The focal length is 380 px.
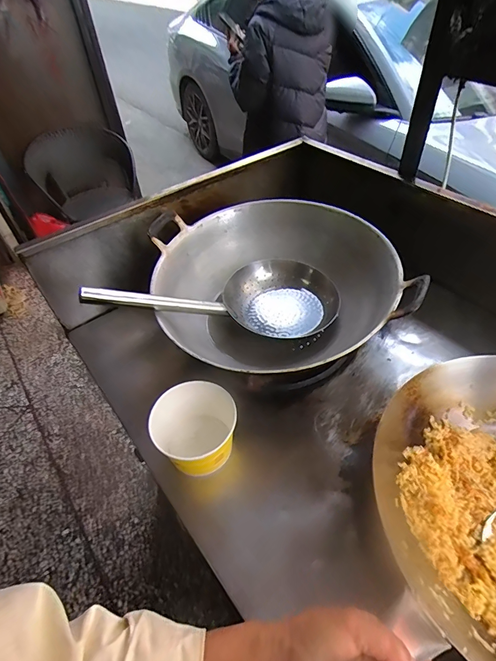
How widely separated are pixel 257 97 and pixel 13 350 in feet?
4.446

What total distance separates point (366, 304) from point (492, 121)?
5.723 feet

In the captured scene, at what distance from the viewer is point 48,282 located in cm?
63.0

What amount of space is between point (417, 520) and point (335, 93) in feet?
5.143

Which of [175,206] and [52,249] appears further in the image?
[175,206]

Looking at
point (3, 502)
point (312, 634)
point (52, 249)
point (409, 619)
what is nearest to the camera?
point (312, 634)

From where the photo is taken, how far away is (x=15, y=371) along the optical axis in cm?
147.5

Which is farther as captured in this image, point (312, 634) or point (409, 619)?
point (409, 619)

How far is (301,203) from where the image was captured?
699 mm

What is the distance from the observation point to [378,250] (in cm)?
62.8

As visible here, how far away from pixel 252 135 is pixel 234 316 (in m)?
1.091

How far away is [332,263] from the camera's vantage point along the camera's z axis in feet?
2.131

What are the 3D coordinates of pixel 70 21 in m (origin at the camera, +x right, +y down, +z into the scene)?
(-0.659, -1.145, 1.391)

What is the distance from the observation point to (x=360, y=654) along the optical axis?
10.61 inches

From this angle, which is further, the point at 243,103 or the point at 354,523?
the point at 243,103

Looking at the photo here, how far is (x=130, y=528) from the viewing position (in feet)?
3.773

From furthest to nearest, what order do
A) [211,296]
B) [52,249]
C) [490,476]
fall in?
[211,296] > [52,249] > [490,476]

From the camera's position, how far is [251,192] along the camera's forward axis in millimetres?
770

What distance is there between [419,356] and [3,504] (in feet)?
4.148

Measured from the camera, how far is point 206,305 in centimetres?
61.5

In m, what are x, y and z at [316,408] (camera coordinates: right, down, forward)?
(0.106, 0.122, 0.586)

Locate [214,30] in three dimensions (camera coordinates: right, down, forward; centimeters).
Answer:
(-18.6, -168.3, 210.9)

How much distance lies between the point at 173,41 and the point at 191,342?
2.499m
